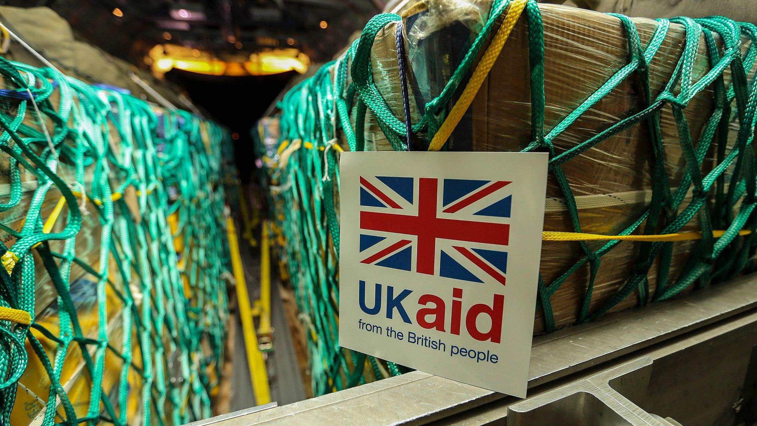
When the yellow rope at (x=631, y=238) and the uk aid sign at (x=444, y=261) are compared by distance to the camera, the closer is the uk aid sign.
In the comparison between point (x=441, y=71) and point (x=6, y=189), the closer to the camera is point (x=441, y=71).
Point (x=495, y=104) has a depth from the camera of 50.9 centimeters.
